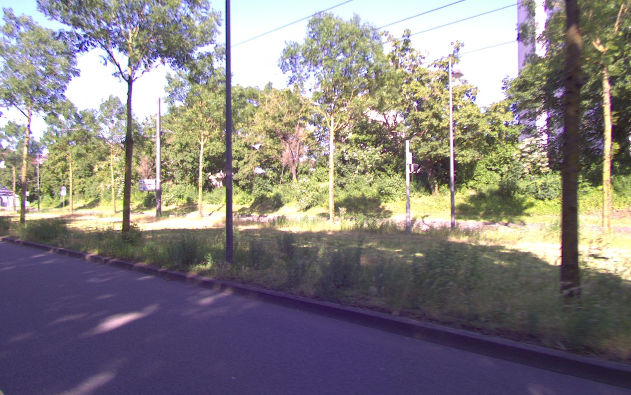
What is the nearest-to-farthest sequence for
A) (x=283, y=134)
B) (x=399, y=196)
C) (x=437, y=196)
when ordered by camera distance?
(x=437, y=196) < (x=399, y=196) < (x=283, y=134)

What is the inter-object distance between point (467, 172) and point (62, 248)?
2373 centimetres

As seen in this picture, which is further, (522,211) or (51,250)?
(522,211)

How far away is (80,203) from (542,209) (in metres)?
61.6

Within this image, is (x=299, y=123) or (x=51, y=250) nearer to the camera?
(x=51, y=250)

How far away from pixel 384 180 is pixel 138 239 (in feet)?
66.2

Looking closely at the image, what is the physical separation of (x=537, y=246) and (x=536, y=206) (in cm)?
1273

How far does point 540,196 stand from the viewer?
22329mm

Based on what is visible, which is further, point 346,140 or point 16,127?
point 16,127

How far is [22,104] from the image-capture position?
1463 cm

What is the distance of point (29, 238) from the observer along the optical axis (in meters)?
12.9

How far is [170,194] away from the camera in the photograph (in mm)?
45059

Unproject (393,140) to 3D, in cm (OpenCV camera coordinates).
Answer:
(628, -454, 3204)

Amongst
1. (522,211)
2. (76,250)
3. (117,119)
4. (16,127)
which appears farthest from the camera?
(16,127)

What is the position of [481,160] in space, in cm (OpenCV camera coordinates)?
(1105, -241, 2661)

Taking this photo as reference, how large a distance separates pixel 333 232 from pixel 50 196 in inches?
3061

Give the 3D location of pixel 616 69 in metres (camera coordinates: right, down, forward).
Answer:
(3.10, -1.28, 4.17)

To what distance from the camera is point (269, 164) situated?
4022 centimetres

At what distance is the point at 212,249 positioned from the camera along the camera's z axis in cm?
869

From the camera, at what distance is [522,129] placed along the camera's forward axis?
2650 centimetres

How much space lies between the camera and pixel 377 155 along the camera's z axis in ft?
104

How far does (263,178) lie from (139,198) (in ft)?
63.8

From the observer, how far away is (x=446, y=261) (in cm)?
810
